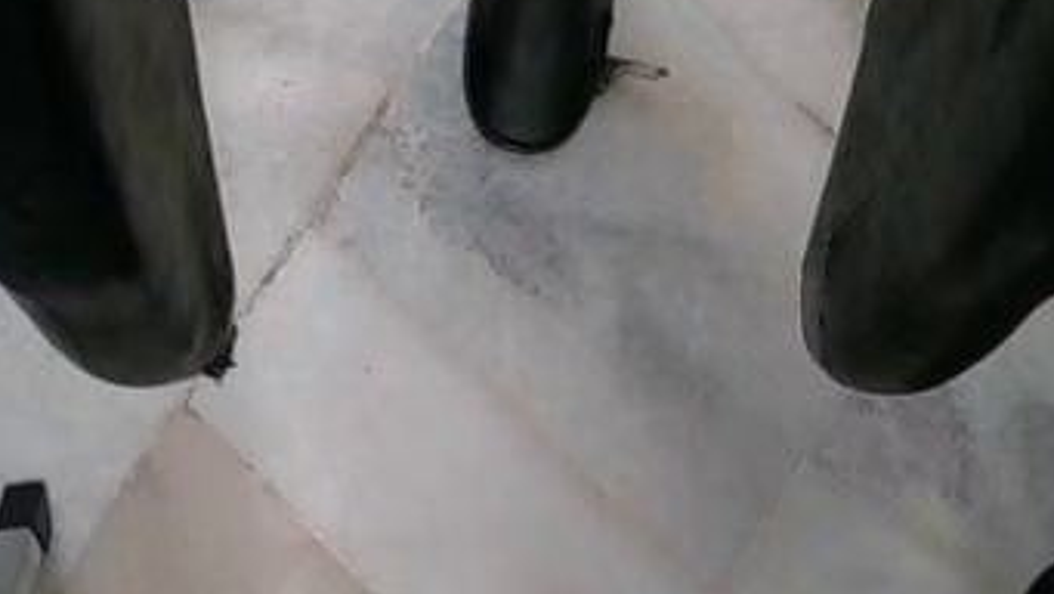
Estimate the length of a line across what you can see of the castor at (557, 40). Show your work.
Real span: about 6.8 cm
Edge pixels: (465, 40), (607, 40)
Apparent span = 607 - 465 = 142 px
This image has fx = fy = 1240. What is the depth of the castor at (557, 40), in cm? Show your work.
Depth = focal length * real span / apparent span = 1240 * 6.8 / 142 = 59.4 cm
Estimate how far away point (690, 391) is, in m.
0.638
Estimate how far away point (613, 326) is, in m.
0.635
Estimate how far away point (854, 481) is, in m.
0.643
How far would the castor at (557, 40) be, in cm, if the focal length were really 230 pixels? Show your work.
Depth = focal length * real span / apparent span = 230 * 6.8 / 142 = 11.0 cm
